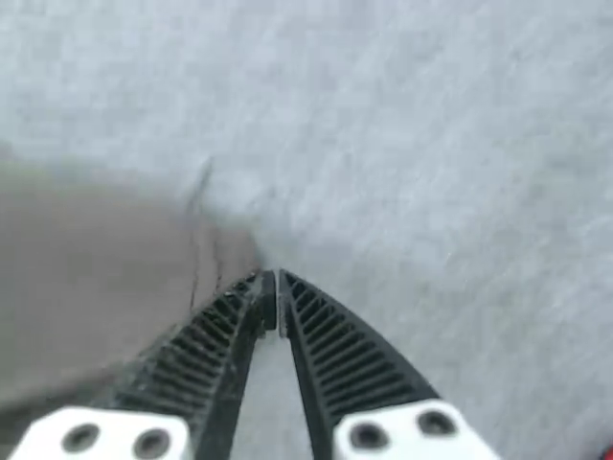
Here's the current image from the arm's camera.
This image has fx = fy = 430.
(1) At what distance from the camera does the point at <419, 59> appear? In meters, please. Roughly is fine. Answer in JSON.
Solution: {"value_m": 0.16}
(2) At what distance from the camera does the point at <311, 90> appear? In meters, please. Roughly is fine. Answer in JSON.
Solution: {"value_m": 0.15}
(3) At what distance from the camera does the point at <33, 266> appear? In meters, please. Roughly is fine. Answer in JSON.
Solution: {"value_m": 0.15}
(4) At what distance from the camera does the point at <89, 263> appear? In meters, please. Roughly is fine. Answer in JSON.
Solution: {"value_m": 0.15}
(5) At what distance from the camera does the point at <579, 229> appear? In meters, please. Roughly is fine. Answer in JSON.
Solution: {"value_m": 0.17}
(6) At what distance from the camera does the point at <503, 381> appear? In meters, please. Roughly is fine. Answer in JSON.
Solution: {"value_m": 0.17}
